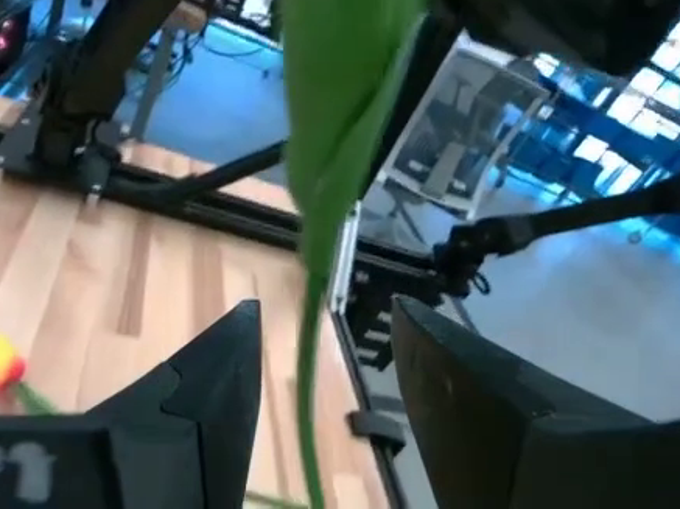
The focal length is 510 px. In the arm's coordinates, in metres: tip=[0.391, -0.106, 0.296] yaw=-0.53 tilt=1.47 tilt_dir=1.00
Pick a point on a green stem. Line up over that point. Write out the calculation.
Green stem: pixel (322, 228)
Spot straight below the gripper: below the image
Offset right in the image ≈ -0.014 m
Offset up in the image ≈ -0.004 m
Image right, in the arm's axes = (cos(yaw), sin(yaw)) = (cos(-0.53), sin(-0.53)) = (0.863, -0.506)
Image up, in the arm's axes = (-sin(yaw), cos(yaw)) = (0.506, 0.863)
Move = offset right × image right + offset up × image up = -0.014 × (0.863, -0.506) + (-0.004) × (0.506, 0.863) = (-0.014, 0.004) m
Goal = tip + move = (0.391, -0.106) + (-0.014, 0.004) = (0.377, -0.102) m
Distance to move = √((-0.014)² + 0.004²) = 0.015 m
Lined up before moving (within 0.02 m)? 0.015 < 0.02, so yes
